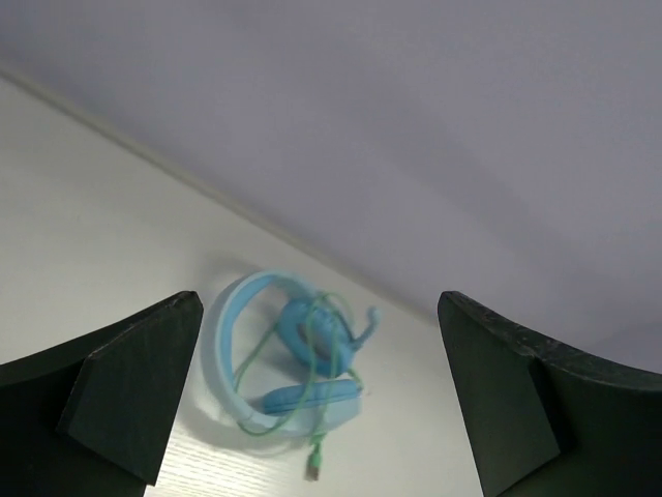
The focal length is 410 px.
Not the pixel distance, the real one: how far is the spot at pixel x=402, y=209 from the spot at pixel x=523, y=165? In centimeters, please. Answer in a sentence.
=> As the crow flies, the spot at pixel x=402, y=209 to the spot at pixel x=523, y=165 is 17.6 cm.
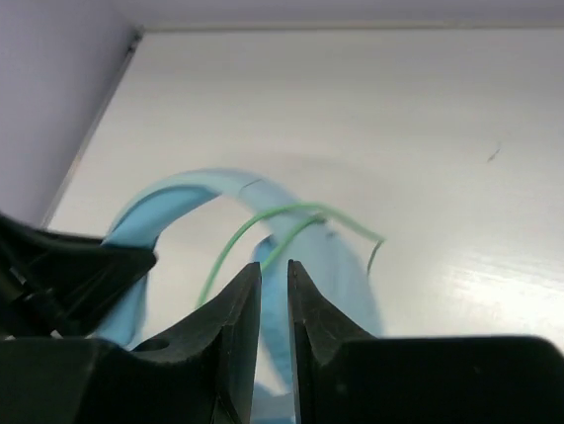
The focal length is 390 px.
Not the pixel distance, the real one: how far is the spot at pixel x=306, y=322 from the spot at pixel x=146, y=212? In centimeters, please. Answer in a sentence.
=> As the crow flies, the spot at pixel x=306, y=322 to the spot at pixel x=146, y=212 is 20.3 cm.
